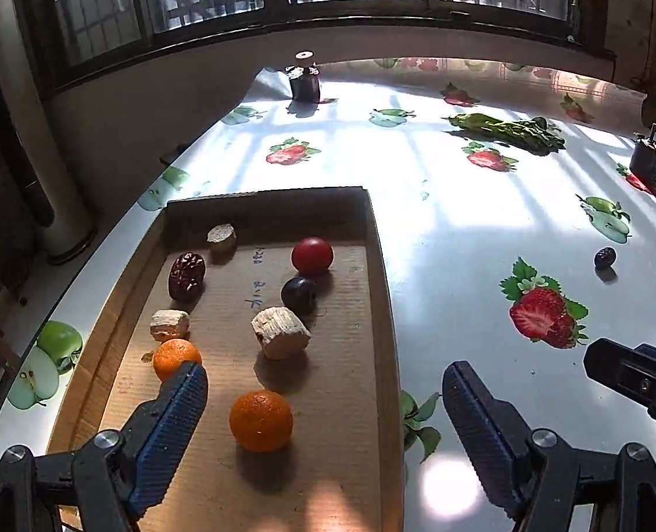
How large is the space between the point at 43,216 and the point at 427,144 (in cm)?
181.3

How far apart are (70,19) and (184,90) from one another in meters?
0.976

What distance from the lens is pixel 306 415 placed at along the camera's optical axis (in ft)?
0.649

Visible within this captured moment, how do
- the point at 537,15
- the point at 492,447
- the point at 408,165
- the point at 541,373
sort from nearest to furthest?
the point at 492,447, the point at 541,373, the point at 408,165, the point at 537,15

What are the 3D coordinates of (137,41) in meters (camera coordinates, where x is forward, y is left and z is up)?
(1.246, 0.885, 1.049)

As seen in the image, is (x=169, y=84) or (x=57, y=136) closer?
(x=169, y=84)

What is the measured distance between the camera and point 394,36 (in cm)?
105.9

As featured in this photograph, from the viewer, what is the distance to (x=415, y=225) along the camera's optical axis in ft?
1.062

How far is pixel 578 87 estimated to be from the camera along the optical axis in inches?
20.98

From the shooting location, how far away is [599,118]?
53.3 cm

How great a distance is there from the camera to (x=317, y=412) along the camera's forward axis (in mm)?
199

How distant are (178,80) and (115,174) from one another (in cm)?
66.5

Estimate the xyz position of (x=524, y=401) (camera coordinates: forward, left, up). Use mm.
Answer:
(189, -124, -85)

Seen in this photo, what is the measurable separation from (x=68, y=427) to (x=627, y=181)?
0.669 meters

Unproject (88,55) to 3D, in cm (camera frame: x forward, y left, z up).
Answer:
(132.9, 126.5, 112.1)

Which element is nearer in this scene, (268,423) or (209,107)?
(268,423)

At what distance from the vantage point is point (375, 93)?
0.636 meters

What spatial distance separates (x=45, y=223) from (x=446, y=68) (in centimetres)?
185.6

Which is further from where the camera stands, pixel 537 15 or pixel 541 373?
pixel 537 15

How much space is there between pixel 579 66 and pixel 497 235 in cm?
128.6

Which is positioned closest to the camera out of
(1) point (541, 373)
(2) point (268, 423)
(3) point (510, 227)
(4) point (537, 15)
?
(2) point (268, 423)

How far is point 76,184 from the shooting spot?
5.372 feet

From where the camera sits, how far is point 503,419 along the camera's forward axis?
76mm
